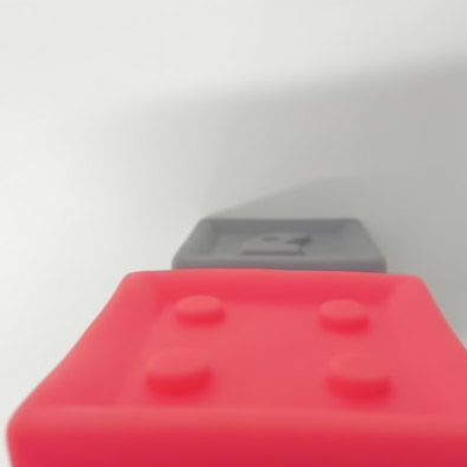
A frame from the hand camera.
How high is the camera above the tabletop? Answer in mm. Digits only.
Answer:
202
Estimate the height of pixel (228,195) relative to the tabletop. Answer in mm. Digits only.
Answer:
0
